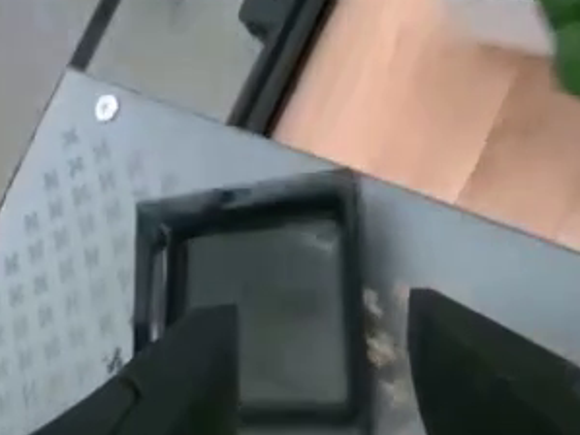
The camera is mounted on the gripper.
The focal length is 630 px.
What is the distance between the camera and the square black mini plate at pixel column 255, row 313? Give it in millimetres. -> The depth is 169 mm.
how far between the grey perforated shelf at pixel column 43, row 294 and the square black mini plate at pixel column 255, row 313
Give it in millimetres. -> roughly 79 mm
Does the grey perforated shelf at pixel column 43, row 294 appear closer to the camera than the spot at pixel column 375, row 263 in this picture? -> No
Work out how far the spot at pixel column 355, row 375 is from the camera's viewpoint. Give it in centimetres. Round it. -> The spot at pixel column 355, row 375 sits about 16 cm away.
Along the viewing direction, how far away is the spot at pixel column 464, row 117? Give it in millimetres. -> Roughly 319 mm.
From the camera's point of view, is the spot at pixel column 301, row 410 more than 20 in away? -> No
